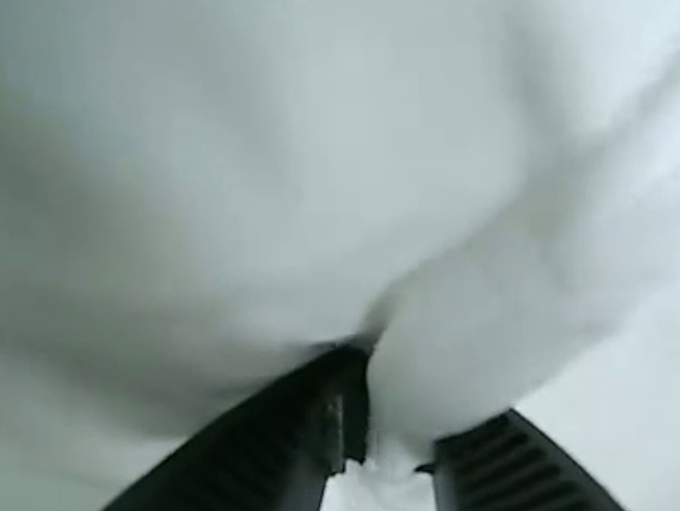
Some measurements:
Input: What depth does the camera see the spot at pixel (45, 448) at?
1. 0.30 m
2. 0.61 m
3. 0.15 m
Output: 3.
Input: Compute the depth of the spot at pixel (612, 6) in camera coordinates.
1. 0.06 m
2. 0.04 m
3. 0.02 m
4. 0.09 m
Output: 4.
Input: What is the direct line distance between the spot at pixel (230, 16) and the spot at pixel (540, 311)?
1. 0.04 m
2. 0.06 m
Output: 2.
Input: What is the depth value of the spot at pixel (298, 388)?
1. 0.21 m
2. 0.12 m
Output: 2.
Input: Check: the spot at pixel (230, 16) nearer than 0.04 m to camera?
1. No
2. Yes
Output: 1.
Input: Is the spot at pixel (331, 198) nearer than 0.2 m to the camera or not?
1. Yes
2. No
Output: 1.
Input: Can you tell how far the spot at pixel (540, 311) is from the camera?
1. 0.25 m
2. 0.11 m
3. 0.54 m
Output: 2.
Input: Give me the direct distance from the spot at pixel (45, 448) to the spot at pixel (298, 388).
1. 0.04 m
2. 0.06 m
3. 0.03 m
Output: 2.
